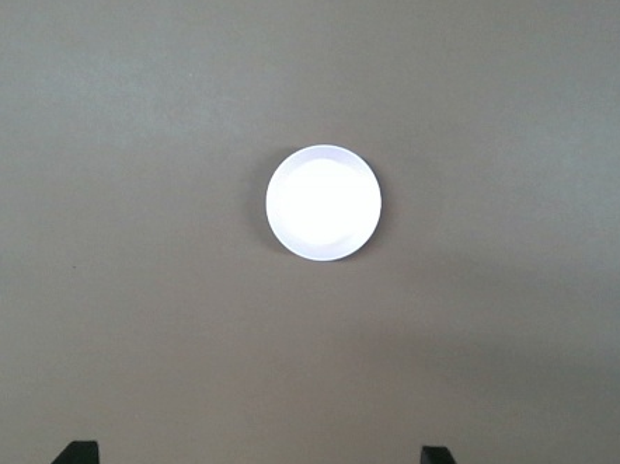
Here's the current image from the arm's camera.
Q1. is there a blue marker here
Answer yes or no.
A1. No

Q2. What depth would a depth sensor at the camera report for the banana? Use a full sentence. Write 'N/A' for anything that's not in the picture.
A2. N/A

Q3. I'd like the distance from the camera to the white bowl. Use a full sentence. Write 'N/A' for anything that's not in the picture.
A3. The camera depth at the white bowl is 0.606 m.

